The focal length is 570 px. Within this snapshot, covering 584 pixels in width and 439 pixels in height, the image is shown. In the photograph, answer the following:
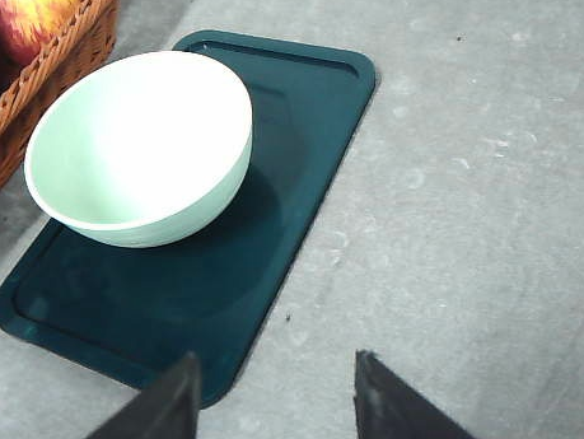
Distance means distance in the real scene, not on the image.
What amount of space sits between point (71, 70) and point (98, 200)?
130 millimetres

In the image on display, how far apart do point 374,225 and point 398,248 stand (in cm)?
2.1

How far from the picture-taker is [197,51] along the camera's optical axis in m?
0.450

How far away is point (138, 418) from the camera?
93mm

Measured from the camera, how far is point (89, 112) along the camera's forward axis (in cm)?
34.8

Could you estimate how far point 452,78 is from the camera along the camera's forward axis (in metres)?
0.396

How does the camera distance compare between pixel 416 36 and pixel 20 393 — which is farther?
pixel 416 36

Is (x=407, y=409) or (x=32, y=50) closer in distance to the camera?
(x=407, y=409)

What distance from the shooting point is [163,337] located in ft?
1.041

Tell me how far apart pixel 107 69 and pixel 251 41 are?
0.429 feet

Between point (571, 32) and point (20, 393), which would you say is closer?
point (20, 393)

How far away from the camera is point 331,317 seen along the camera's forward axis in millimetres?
313

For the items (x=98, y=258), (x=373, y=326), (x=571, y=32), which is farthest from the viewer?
(x=571, y=32)

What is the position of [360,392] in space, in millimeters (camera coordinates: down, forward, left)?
(33, 109, -13)

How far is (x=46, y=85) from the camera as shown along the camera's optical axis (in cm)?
39.7

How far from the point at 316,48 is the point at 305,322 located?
8.28 inches

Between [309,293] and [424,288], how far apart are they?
6.3 cm

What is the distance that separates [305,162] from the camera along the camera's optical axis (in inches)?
14.60

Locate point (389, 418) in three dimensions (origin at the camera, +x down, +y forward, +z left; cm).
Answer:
(3.2, 9.4, -1.6)

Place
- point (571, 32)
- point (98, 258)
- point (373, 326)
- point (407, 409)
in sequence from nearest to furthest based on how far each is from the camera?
point (407, 409) < point (373, 326) < point (98, 258) < point (571, 32)

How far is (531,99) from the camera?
1.228ft

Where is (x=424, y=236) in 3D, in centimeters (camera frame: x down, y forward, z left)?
(1.0, 33.2, -7.6)

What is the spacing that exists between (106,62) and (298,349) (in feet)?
0.968
